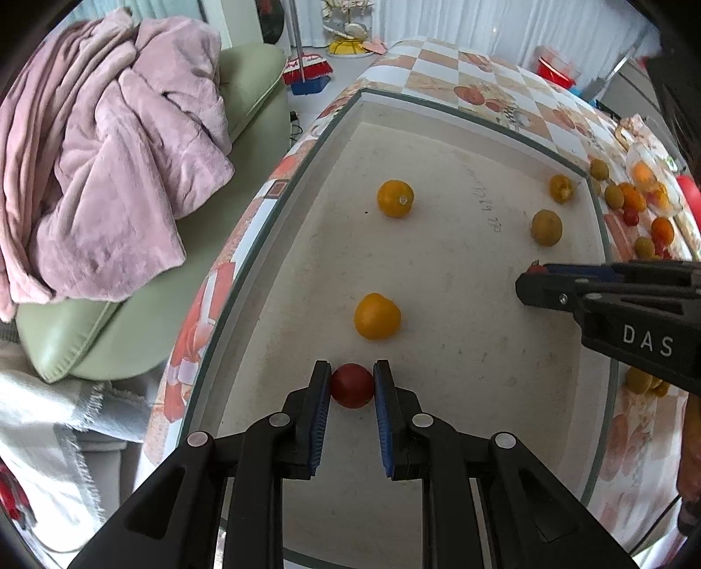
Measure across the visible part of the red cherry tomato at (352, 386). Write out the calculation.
Physical span ≈ 2.1 cm
Opposite edges: (352, 363), (352, 409)
Apparent span = 409 - 363 = 46 px
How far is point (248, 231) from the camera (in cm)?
16.5
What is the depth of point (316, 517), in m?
0.105
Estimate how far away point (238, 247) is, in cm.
16.1
